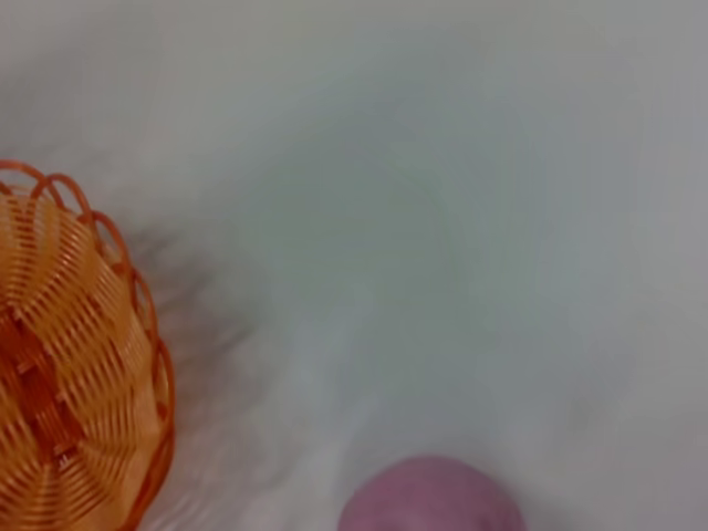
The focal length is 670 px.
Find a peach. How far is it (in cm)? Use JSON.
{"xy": [430, 498], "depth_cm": 23.3}
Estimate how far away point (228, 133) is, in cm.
33.2
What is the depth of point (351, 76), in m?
0.34
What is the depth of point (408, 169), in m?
0.32
